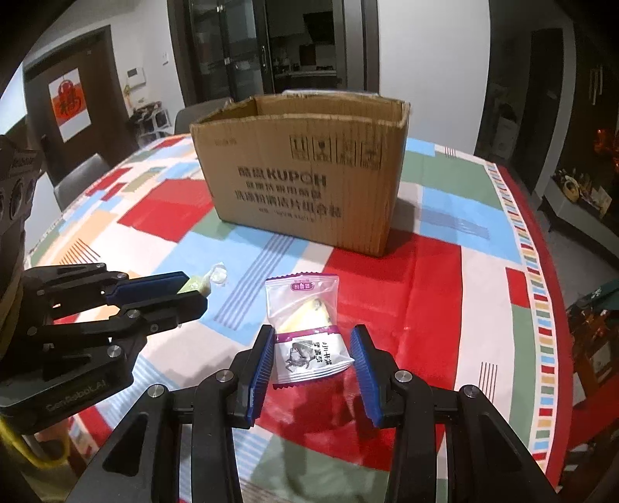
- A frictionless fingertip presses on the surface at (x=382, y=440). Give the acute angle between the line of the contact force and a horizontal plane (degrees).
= 90
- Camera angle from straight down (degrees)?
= 44
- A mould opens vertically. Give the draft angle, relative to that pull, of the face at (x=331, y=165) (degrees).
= 0
